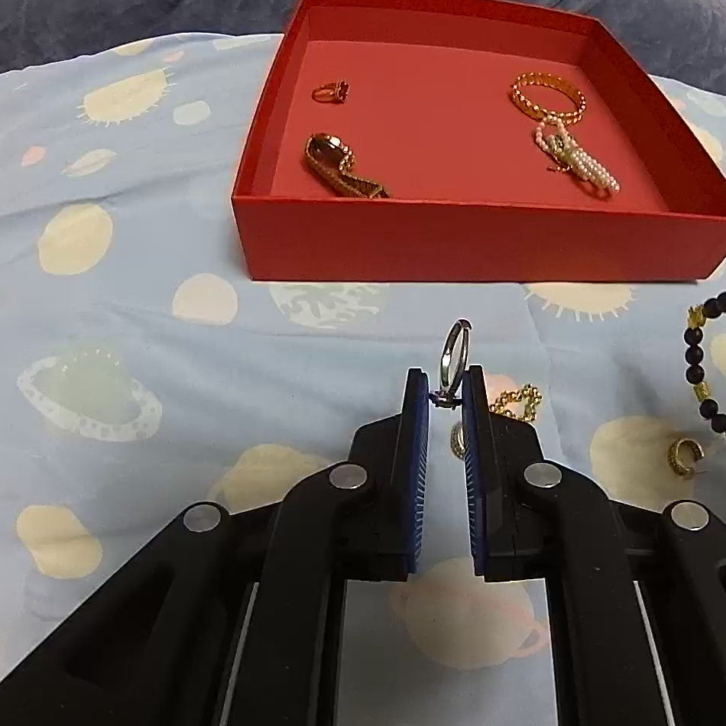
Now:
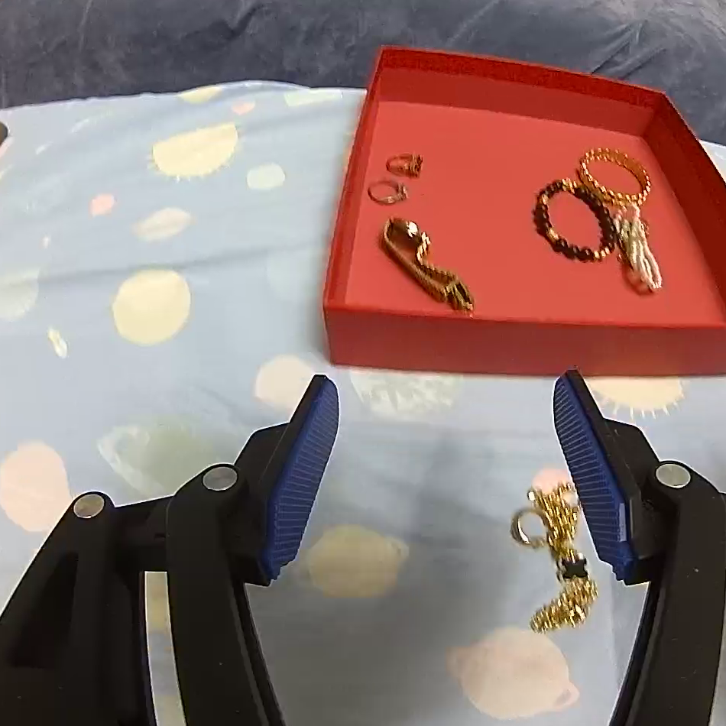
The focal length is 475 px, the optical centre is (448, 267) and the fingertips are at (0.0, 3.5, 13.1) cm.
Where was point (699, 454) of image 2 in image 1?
[657, 361]
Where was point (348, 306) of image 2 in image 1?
[259, 197]
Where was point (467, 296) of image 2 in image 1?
[387, 195]
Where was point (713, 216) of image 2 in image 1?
[652, 127]
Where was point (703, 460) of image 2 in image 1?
[662, 368]
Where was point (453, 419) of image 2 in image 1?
[379, 326]
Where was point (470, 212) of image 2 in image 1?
[397, 130]
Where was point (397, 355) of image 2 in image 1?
[317, 261]
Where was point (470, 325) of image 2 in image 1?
[389, 210]
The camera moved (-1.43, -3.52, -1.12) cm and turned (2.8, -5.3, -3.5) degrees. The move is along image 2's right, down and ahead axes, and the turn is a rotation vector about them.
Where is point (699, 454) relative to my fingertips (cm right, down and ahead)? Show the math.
Same point in image 1: (657, 361)
Lens distortion: too large to triangulate
Depth ≈ 20.5 cm
Right of the camera ≈ 12.9 cm
Down from the camera ≈ 9.6 cm
Offset = (right, down, depth) − fingertips = (12.9, 9.6, 20.5) − (0.0, 3.5, 13.1) = (12.9, 6.1, 7.4) cm
Would closing now pinch that exact spot? no
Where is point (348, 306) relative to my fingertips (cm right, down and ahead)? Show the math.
Same point in image 1: (259, 197)
Lens distortion: small
Without the rotation = (259, 197) rotated by (-2.8, 5.3, 3.5) degrees = (313, 213)
Shift in y = 213 − 306 = -93 px
Pixels from centre = 213 − 267 = -54 px
Depth = (focal length × move down − pixels from centre × move ahead) / shift = (475 × (-3.52) − (-54) × (-1.12)) / (-93) = (-1672 − 60.48) / (-93) = -1732.48 / (-93) = 18.6 cm
Right of the camera = (x − centre x) × depth / focal length = (348 − 448) × 18.6 / 475 = -3.9 cm
Down from the camera = (y − centre y) × depth / focal length = (306 − 267) × 18.6 / 475 = 1.5 cm
Offset = (right, down, depth) − fingertips = (-3.9, 1.5, 18.6) − (0.0, 3.5, 13.1) = (-3.9, -2.0, 5.5) cm
Would closing now pinch that exact spot? no
